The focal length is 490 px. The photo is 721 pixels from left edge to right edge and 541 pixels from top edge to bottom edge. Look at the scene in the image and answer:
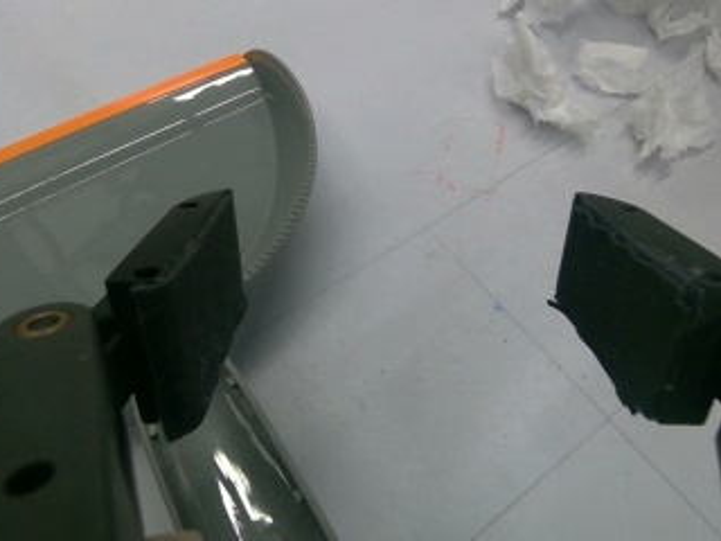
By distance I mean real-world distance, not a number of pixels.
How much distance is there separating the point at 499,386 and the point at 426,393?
0.024m

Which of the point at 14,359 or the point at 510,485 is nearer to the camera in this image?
the point at 14,359

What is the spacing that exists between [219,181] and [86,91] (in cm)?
9.6

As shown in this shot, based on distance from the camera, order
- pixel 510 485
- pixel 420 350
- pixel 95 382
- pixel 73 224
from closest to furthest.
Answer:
pixel 95 382, pixel 510 485, pixel 420 350, pixel 73 224

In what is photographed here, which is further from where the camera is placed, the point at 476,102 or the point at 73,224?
the point at 476,102

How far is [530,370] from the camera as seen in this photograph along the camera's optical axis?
0.161m

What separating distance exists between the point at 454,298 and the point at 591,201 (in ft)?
0.277

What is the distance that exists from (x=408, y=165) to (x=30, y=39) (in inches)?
8.75

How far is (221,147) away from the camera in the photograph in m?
0.218

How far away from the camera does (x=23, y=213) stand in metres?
0.202

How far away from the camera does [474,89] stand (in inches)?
9.13

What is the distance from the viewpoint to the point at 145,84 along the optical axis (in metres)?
0.241

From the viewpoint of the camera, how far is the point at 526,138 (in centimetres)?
21.4

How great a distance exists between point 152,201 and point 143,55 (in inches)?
3.94

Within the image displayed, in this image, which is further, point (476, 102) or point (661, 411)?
point (476, 102)

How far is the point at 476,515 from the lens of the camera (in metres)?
0.139

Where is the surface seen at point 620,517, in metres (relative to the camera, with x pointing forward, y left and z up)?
(0.137, -0.075, -0.071)

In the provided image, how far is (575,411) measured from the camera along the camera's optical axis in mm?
153

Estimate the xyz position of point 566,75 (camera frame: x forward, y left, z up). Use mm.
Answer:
(233, -100, 94)

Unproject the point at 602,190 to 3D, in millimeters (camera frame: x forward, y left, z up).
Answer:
(198, -100, 33)

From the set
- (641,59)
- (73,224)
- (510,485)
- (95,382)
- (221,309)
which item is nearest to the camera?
(95,382)

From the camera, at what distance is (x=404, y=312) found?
0.569 feet

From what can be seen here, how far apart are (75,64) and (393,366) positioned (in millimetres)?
228
